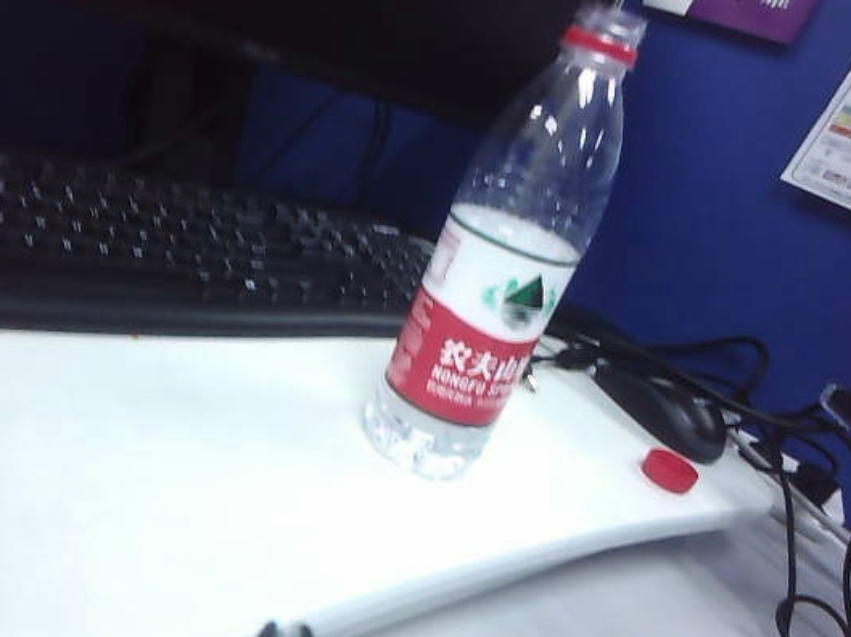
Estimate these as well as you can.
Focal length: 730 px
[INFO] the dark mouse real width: 4 cm
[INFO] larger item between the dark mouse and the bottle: the bottle
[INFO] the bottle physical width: 6 cm
